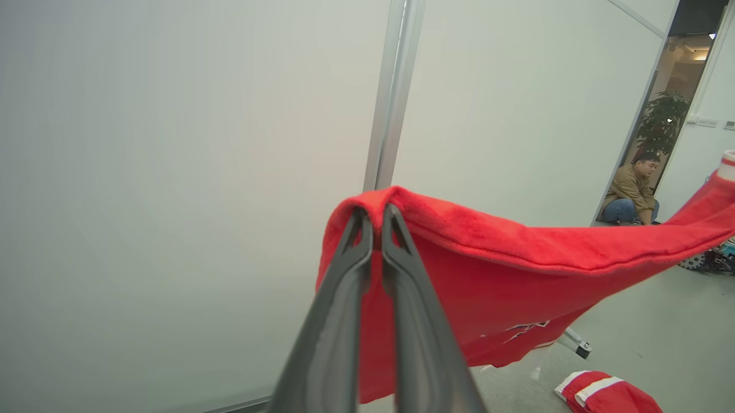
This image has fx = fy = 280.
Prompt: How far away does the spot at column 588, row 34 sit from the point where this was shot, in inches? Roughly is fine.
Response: 22in

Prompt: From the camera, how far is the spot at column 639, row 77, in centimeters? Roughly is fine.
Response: 70cm

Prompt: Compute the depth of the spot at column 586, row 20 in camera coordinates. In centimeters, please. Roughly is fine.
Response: 55cm

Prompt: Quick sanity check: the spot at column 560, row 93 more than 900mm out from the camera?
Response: no

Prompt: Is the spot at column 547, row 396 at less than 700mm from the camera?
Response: yes

